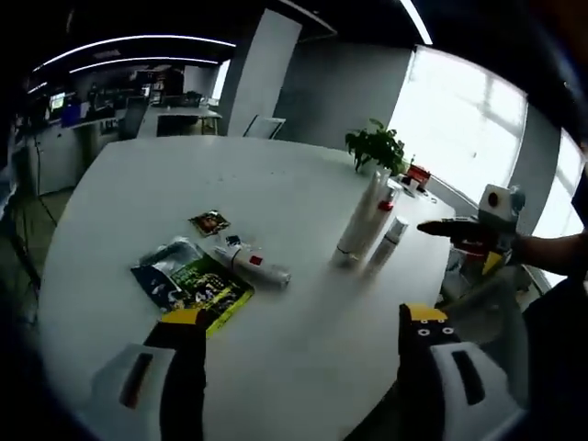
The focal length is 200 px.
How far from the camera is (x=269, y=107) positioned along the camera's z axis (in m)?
2.696

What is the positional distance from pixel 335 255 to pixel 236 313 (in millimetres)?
203

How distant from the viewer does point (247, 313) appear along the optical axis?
0.713 ft

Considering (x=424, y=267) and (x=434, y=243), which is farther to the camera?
(x=434, y=243)

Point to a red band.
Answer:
(254, 261)

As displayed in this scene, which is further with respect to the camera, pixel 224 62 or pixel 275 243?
pixel 224 62

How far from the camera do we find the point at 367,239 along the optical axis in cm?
34.7

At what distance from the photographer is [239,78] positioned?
6.916 feet

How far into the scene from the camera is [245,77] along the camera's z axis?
2131mm

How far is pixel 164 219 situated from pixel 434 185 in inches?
100.44

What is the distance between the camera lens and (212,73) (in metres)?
4.465

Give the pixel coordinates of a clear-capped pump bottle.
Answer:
[389, 241]

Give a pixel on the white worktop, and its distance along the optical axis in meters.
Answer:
(275, 349), 0.187 meters

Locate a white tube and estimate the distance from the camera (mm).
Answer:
[360, 220], 295 mm

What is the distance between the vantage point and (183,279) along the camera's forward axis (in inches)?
8.64

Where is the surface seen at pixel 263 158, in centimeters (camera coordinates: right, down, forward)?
(-14.2, -25.5, 77.4)

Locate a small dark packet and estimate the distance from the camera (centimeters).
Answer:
(209, 221), 34.1 centimeters

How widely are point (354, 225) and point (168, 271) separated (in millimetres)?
291

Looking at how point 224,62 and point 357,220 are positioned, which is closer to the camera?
point 357,220

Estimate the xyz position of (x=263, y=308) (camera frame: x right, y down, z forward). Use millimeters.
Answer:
(-45, 116, 232)

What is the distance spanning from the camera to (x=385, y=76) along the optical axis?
1.994m

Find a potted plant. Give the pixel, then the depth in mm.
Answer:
(376,147), 945 mm

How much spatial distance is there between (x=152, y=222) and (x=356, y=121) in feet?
9.472
